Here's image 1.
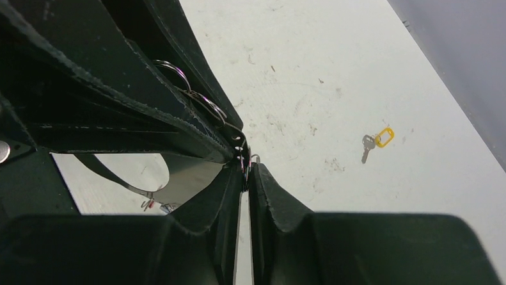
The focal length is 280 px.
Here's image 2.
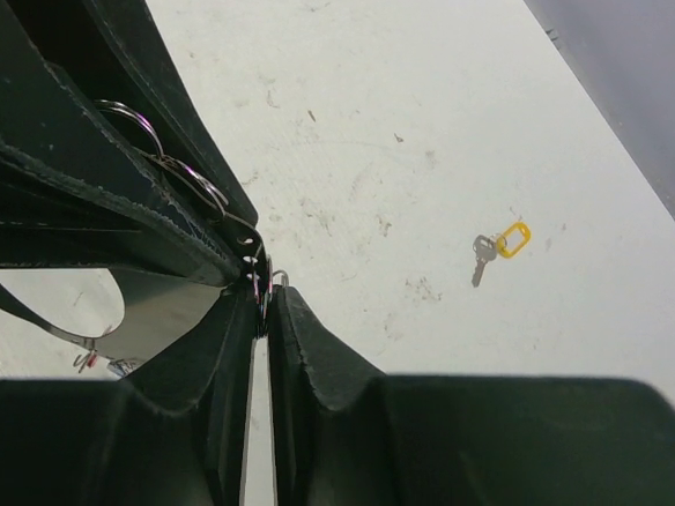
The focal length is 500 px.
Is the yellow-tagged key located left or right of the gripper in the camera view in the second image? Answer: right
